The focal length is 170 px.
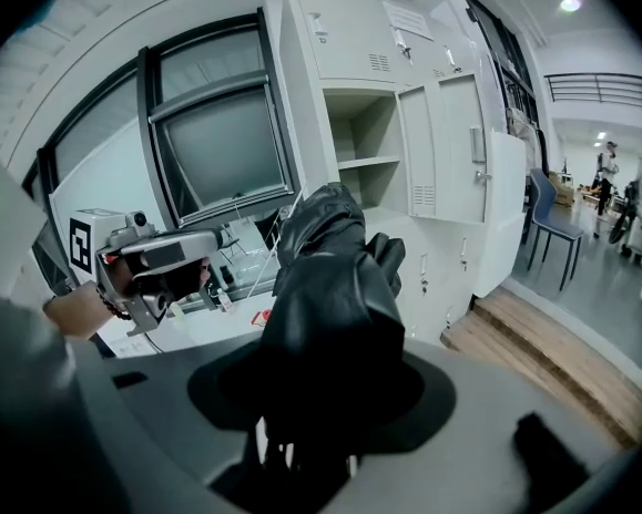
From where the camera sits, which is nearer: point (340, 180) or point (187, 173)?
point (340, 180)

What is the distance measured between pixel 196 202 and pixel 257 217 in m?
0.511

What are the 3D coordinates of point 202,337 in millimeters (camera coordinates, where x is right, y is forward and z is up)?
(-773, 913, -538)

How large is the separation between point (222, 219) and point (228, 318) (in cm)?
68.4

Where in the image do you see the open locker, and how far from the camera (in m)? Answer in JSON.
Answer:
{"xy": [389, 152], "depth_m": 0.543}

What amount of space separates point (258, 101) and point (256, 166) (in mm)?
473

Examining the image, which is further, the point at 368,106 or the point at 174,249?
the point at 368,106

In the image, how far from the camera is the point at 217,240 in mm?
157

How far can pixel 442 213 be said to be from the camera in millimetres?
442

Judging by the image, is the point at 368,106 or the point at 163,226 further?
the point at 163,226

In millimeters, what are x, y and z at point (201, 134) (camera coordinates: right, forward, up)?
(-841, 848, 848)

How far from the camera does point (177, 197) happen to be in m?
0.925

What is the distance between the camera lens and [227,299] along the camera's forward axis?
1.077m

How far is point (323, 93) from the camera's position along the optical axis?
13.44 inches

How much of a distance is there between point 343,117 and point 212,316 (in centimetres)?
151.5

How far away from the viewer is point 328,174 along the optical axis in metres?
0.425

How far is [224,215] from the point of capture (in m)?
1.007

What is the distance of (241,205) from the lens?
1.028 metres

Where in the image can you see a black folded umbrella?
(334, 287)
